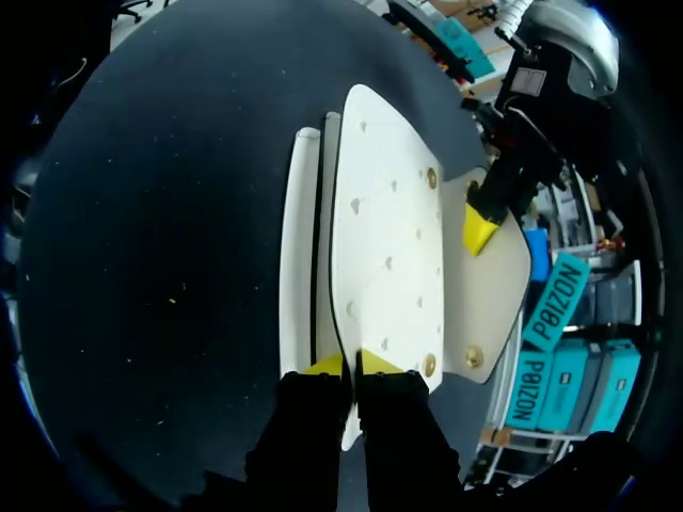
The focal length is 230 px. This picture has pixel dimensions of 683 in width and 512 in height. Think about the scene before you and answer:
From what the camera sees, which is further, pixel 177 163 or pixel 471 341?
pixel 471 341

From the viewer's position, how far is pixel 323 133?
15.5 cm

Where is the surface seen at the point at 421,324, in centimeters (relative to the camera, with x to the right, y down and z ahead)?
(4.7, 4.1, 14.9)

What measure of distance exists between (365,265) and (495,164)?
4.98 inches

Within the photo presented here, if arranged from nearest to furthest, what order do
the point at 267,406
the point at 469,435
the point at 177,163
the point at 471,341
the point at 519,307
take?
1. the point at 177,163
2. the point at 267,406
3. the point at 519,307
4. the point at 471,341
5. the point at 469,435

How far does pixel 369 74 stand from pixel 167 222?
272 mm

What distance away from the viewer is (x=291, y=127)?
139mm

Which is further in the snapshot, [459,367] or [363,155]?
[459,367]

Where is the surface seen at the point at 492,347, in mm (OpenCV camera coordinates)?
(114, 67, 152)

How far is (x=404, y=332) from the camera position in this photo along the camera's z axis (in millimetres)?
135

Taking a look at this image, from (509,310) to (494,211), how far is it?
7.7 cm

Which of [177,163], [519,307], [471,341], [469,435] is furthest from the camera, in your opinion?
[469,435]

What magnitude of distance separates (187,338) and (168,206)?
2.81 inches

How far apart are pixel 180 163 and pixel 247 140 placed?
0.046 meters

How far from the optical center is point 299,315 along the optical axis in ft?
0.432

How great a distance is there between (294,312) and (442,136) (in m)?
0.339

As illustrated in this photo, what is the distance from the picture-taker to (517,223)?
0.136 m

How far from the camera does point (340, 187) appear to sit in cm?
10.1

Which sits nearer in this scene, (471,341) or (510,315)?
(510,315)

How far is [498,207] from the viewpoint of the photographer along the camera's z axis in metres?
0.140

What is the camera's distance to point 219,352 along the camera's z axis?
101 mm

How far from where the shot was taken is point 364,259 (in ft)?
0.364

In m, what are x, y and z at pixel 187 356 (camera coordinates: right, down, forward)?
(-0.088, 0.048, 0.089)
